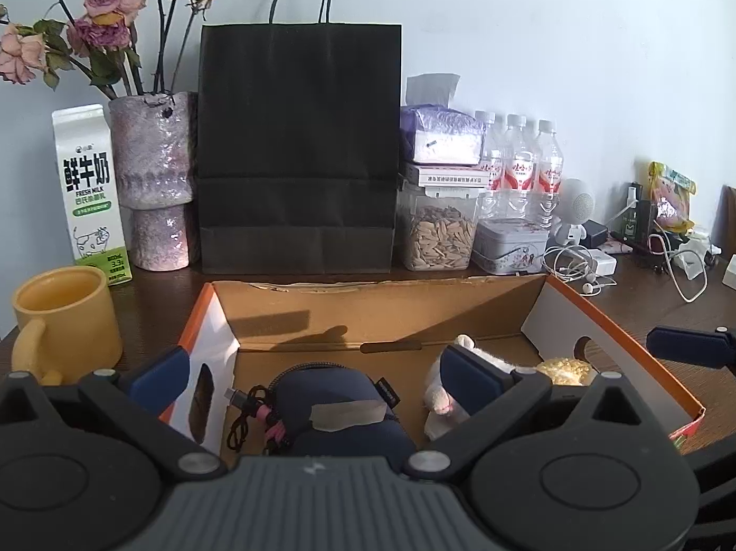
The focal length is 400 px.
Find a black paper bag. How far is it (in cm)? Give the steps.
Location: (300, 147)
Edge pixels: (197, 148), (398, 152)
Size in pixels = √((398 - 197)² + (152 - 148)²) = 201 px
Real size ≈ 25.1 cm
Distance from the camera = focal length · real size / size in pixels = 400 · 25.1 / 201 = 50.0 cm
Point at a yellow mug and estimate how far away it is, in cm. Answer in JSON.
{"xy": [65, 321], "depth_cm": 26.5}
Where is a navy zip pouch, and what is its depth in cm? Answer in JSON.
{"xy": [339, 406], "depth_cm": 21.3}
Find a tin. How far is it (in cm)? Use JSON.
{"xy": [511, 245], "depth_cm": 50.6}
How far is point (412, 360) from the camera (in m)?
0.34
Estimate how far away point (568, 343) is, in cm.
29.4
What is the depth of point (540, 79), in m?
0.55
